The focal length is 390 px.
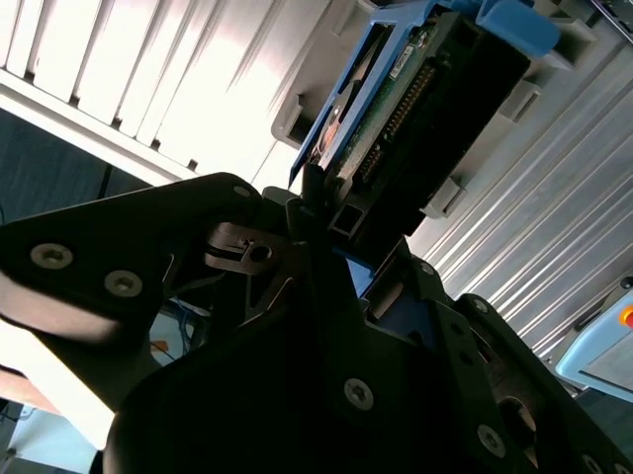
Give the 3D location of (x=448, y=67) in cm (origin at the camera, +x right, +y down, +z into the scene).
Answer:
(3.5, -4.4, 10.2)

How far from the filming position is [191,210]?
97mm

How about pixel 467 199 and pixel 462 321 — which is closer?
pixel 462 321

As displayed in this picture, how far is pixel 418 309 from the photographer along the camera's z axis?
10.6cm

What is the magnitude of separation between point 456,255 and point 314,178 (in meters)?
0.36

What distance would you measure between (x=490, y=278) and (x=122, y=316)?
1.601 feet

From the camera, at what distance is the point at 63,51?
1.118 ft

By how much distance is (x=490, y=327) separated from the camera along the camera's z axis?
113mm

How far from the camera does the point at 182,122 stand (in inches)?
14.80

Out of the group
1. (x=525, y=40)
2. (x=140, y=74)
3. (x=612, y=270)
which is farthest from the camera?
(x=612, y=270)

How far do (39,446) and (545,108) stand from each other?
221.6cm

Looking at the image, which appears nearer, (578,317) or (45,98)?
(45,98)

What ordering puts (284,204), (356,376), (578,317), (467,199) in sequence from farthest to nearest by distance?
(578,317), (467,199), (284,204), (356,376)

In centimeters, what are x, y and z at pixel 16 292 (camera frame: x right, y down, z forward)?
(-5.1, 1.0, 6.5)

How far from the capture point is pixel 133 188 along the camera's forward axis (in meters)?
1.28

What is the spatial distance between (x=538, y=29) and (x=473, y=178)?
33.7cm

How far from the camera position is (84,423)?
69mm

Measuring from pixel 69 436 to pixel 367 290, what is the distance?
2.06 metres

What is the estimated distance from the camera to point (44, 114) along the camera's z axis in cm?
36.6

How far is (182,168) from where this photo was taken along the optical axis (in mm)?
399

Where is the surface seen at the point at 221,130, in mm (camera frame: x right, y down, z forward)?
(-92, -102, 381)

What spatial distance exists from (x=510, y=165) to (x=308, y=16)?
252 millimetres
